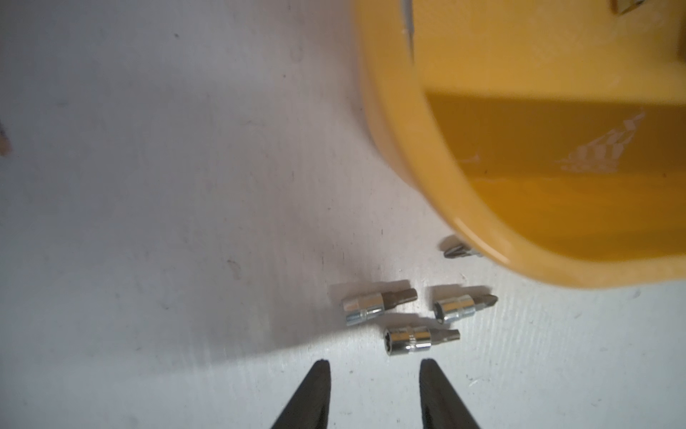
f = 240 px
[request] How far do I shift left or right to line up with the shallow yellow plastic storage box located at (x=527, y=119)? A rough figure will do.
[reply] 8 centimeters to the right or so.
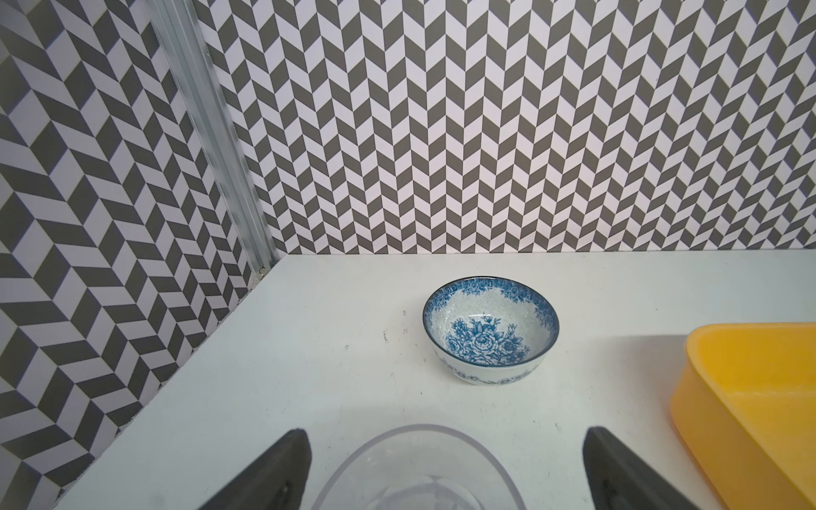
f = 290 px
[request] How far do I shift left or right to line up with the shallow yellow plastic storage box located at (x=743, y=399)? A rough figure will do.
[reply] 26 centimeters to the right or so.
